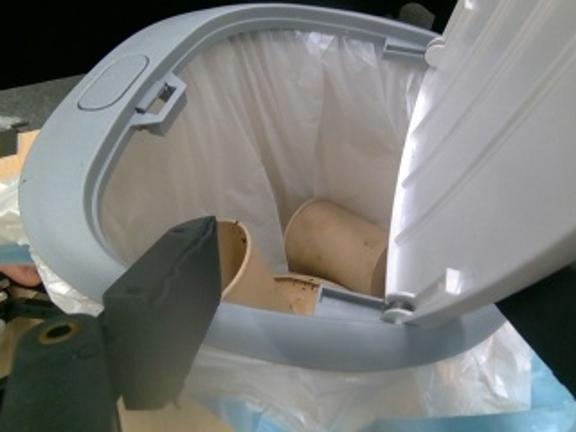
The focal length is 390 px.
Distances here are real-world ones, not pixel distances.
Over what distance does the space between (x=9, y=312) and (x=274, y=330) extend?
300 mm

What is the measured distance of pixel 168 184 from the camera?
26.6cm

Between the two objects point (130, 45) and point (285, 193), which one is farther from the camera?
point (285, 193)

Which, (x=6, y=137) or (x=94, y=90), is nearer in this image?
(x=94, y=90)

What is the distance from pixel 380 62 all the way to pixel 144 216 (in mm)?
168

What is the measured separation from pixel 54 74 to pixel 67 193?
159.4cm

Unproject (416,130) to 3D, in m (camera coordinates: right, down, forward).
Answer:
(0.065, -0.043, 0.192)

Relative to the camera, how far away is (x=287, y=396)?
0.132 meters

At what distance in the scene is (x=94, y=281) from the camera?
13.3cm

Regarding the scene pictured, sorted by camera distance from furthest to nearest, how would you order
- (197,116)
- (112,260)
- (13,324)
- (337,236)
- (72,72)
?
1. (72,72)
2. (13,324)
3. (337,236)
4. (197,116)
5. (112,260)

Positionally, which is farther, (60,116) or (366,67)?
(366,67)

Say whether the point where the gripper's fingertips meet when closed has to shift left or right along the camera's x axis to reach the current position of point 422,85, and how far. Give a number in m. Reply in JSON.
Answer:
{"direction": "right", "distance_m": 0.055}

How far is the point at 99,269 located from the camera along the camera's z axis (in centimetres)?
13.3

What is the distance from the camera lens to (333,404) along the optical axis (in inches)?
4.91

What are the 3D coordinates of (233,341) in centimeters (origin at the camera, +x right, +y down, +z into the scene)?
(-1.6, 3.8, 12.1)

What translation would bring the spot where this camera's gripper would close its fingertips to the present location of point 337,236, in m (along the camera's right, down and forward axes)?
(0.021, 0.010, 0.193)

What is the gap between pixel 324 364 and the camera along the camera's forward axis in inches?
4.64

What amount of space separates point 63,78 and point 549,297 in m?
1.732

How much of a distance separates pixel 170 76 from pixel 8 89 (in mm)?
1598

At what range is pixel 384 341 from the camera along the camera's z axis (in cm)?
11.7

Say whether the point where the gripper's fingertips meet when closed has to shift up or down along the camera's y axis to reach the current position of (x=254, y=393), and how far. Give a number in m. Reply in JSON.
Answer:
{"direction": "down", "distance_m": 0.057}

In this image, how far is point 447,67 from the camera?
18.2cm

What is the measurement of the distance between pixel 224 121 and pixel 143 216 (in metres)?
0.081

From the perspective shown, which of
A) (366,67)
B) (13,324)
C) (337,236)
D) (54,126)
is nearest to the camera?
(54,126)

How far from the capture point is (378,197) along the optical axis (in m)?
0.309

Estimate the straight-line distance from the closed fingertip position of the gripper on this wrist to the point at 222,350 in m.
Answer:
0.054

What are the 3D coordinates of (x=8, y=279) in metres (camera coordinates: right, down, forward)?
(-0.210, 0.048, 0.313)
